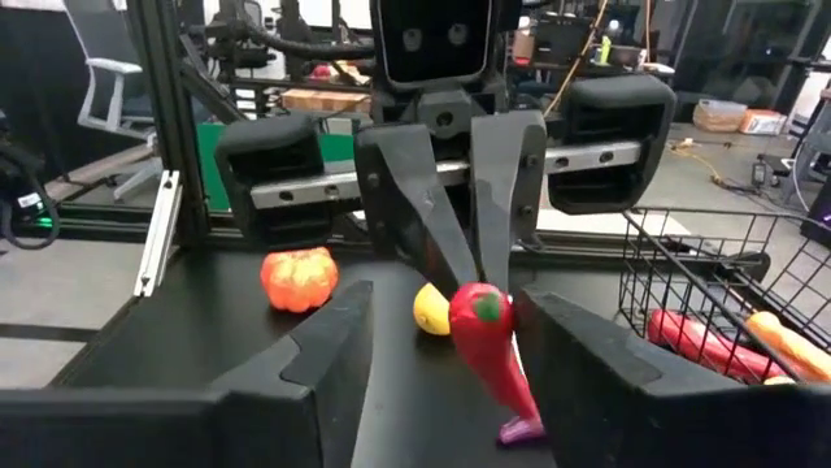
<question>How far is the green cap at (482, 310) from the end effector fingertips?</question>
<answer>0.5in</answer>
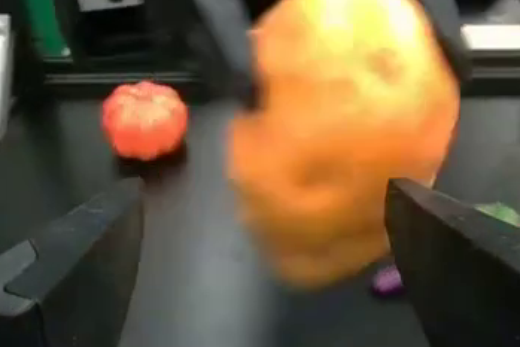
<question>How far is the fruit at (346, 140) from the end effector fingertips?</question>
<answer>0.8in</answer>
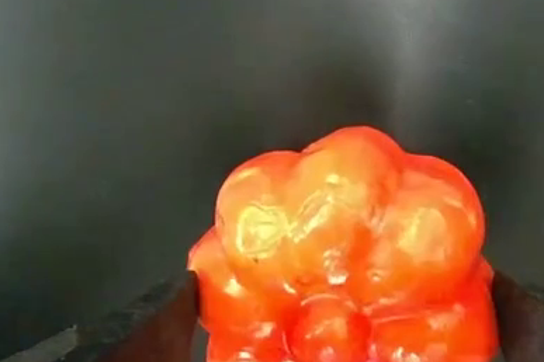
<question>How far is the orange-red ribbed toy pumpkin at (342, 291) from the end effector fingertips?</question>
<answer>0.5in</answer>
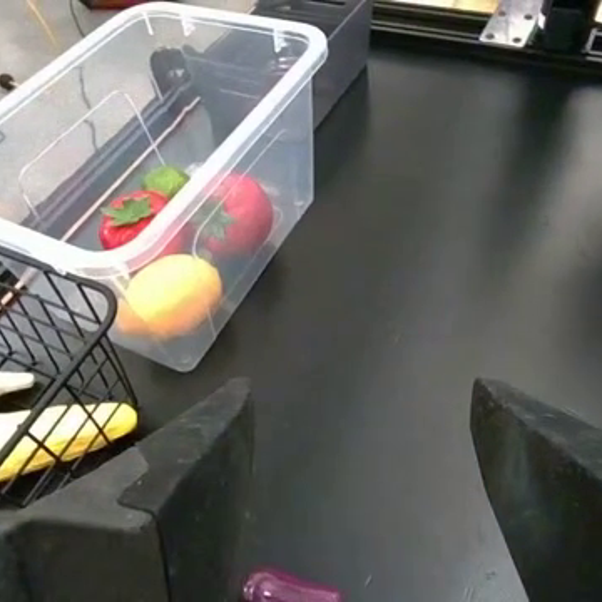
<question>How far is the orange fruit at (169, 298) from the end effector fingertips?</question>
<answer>9.9in</answer>
